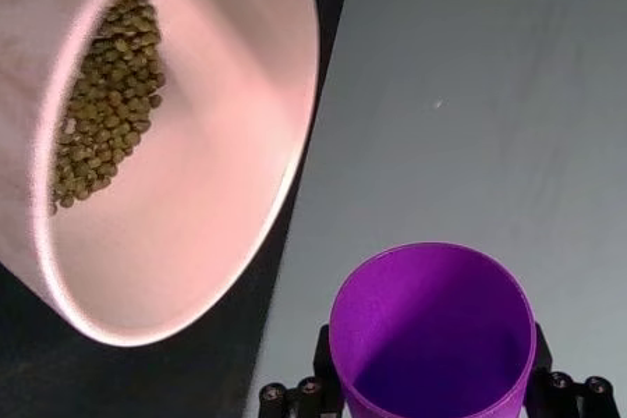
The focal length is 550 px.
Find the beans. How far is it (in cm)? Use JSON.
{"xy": [105, 105], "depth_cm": 20.0}
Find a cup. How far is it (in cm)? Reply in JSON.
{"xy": [434, 342], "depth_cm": 16.7}
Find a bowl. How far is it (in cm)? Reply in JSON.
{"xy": [227, 73], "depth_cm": 22.4}
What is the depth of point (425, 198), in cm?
72.0
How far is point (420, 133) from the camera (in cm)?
71.6
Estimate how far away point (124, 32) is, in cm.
19.8
